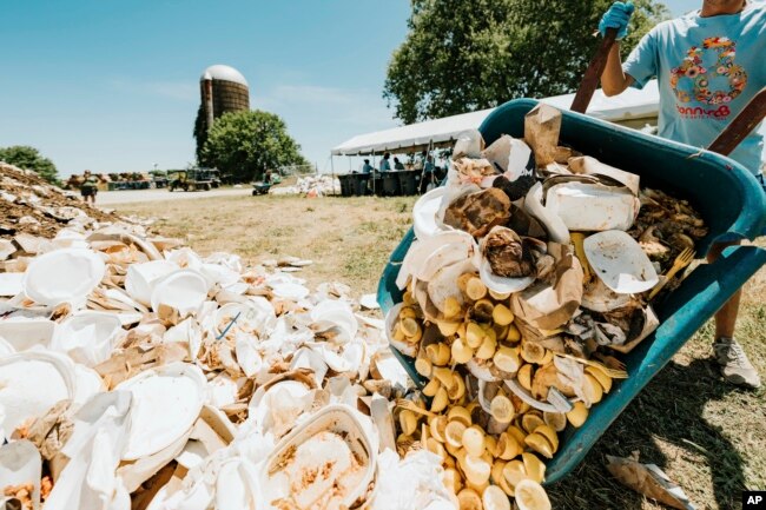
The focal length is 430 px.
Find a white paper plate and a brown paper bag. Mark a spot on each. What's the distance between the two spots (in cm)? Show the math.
White paper plate: at (163, 406), depth: about 100.0 cm
Brown paper bag: at (552, 293), depth: about 79.0 cm
Gap across the image: about 87.0 cm
Depth gap = 100.0 - 79.0 = 21.0 cm
Distance = sqrt(gap across the image^2 + depth gap^2) = sqrt(87.0^2 + 21.0^2) = 89.5 cm
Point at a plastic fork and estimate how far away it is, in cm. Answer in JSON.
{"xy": [598, 365], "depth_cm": 81.1}
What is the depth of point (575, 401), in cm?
85.2
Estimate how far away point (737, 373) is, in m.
1.345
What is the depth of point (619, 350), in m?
0.841
